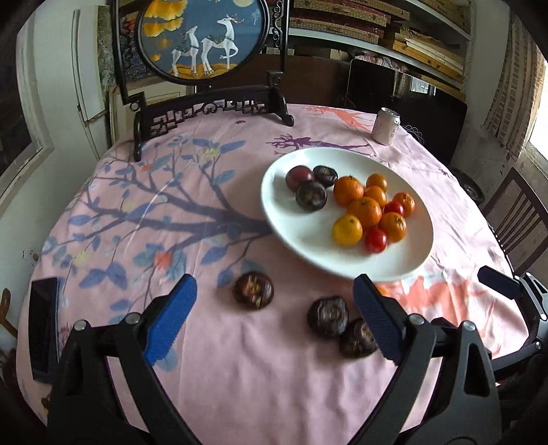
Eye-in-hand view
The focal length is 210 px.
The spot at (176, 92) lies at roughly 96.3 centimetres from the camera.
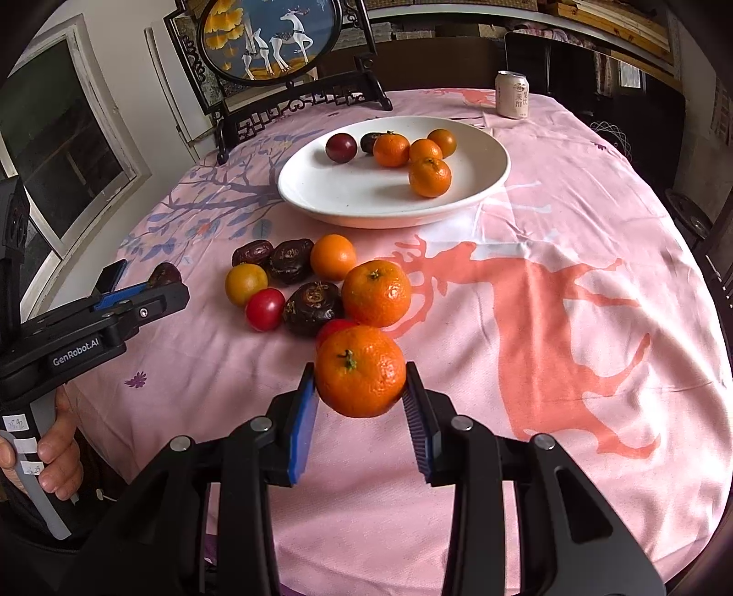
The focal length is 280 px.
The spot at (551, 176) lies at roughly 25.2 centimetres from the camera.
